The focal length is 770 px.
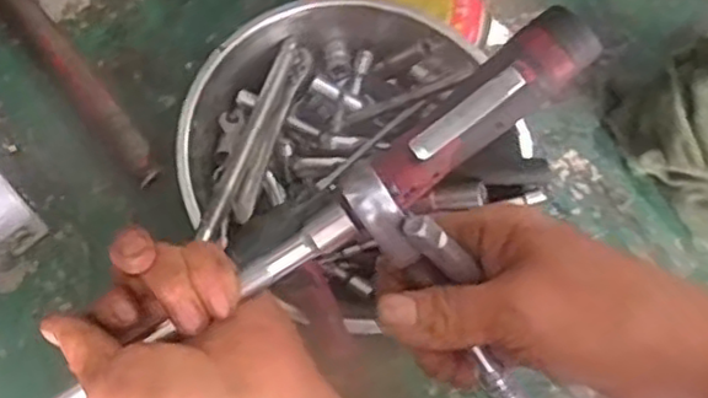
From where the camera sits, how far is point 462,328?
31.8 cm

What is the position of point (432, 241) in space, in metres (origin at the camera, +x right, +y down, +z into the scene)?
(0.027, 0.015, 0.306)

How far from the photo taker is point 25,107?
65.7 centimetres

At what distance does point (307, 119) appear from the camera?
66.3 centimetres

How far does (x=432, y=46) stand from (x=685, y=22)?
0.909 feet

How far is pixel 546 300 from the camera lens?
0.302m

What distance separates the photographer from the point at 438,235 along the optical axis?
0.306 meters

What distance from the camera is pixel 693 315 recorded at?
0.998 feet

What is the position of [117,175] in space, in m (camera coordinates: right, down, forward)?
(-0.210, -0.021, 0.656)

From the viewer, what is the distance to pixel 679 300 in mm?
306

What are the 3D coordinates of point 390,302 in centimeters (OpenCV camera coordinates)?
(1.2, 4.1, 32.4)

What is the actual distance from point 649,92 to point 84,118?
1.589 ft

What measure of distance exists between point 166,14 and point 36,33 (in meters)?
0.123

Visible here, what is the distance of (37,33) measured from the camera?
2.168ft

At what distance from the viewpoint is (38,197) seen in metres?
0.640
